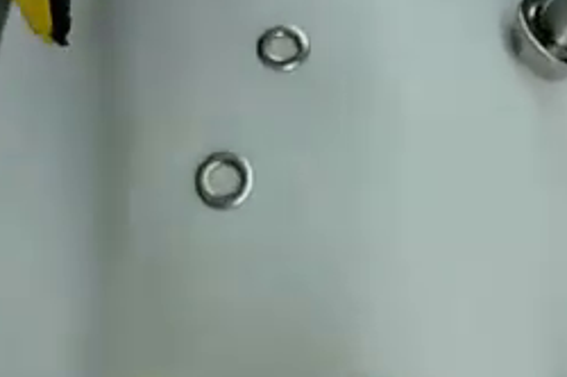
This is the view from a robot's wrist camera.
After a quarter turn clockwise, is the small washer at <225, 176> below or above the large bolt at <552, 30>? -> above
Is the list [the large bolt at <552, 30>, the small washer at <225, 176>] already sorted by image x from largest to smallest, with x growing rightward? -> yes
